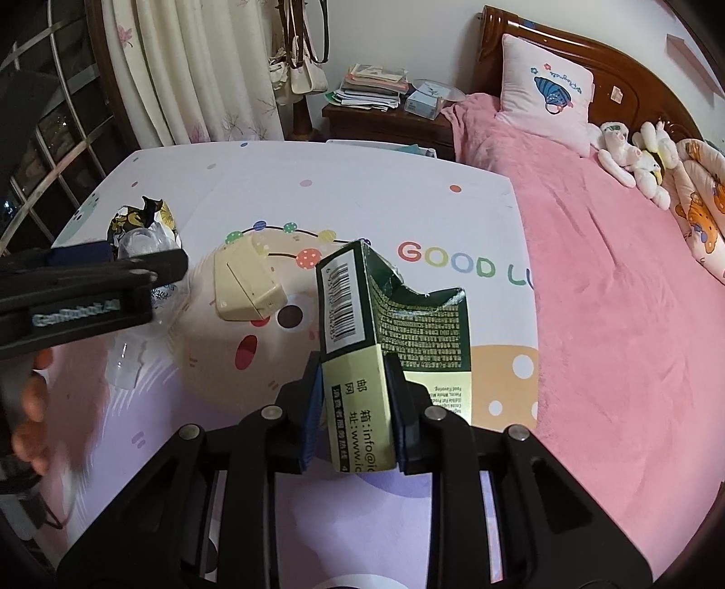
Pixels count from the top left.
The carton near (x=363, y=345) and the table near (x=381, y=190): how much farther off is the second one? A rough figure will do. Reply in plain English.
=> The gap is 17 cm.
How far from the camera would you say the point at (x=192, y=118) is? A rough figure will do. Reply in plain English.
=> 51 cm or so.
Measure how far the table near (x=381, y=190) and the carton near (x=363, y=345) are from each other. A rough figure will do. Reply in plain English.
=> Roughly 20 cm in a straight line.
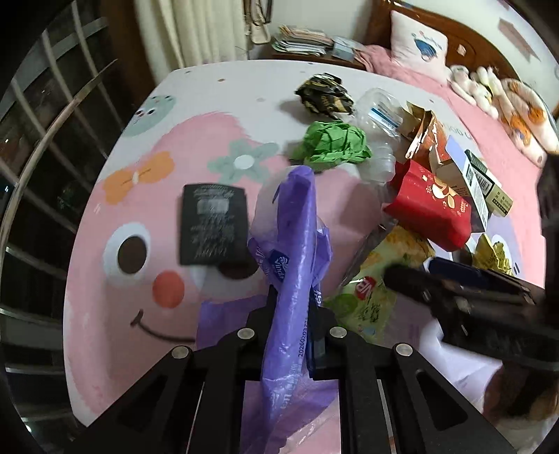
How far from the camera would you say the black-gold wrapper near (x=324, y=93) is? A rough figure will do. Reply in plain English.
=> 21 cm or so.
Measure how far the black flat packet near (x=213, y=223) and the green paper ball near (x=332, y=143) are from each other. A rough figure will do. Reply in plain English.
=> Roughly 13 cm in a straight line.
